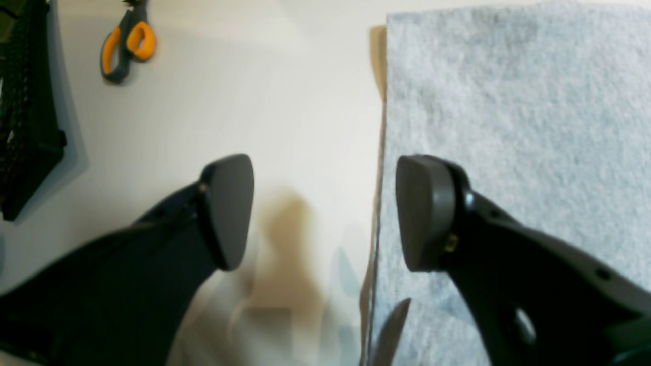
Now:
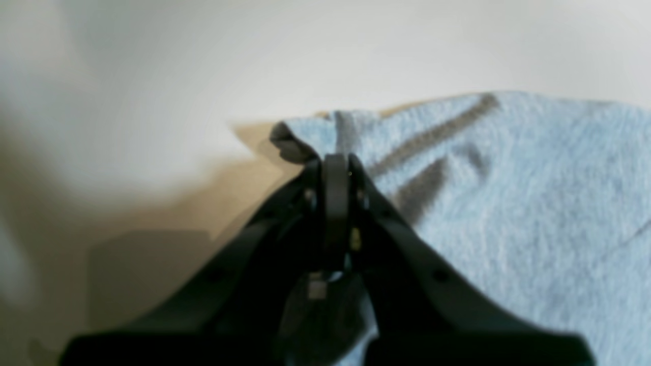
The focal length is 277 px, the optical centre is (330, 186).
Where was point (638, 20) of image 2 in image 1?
out of view
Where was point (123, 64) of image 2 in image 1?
[321, 45]
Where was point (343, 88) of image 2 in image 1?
[435, 33]
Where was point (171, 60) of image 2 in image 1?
[343, 39]
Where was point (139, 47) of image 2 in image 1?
[328, 36]
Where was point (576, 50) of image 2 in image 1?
out of view
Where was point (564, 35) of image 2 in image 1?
out of view
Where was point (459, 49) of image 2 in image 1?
out of view
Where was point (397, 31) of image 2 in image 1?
out of view
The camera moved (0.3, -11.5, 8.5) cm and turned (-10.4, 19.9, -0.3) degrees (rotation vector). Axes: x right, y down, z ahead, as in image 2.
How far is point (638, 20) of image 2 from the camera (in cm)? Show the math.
Same point in image 1: out of view, so can't triangulate
Estimated depth: about 11.4 cm
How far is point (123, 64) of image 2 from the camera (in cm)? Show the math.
Same point in image 1: (321, 45)
Lens distortion: small
With the camera's turn undone = (321, 45) rotated by (10.4, -19.9, 0.3) degrees = (212, -42)
Shift in y = -42 - 64 = -106 px
Pixels from centre = -42 - 186 = -228 px
Depth = (focal length * move down - pixels from centre * move ahead) / shift = (277 * (-11.5) - (-228) * 8.5) / (-106) = (-3185.5 - (-1938)) / (-106) = -1247.5 / (-106) = 11.8 cm
